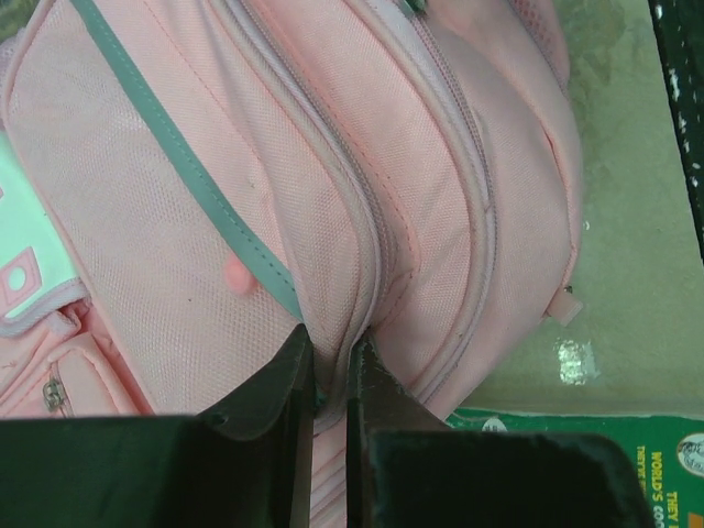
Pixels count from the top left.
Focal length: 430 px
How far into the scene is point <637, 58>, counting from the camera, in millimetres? Depth: 249 mm.
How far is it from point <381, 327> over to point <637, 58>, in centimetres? 24.2 cm or so.
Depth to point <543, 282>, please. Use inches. Depth: 5.8 in.
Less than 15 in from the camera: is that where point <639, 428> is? yes
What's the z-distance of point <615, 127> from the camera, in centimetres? It's about 25.1 cm away.
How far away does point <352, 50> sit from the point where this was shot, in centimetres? About 12.9 cm from the camera.
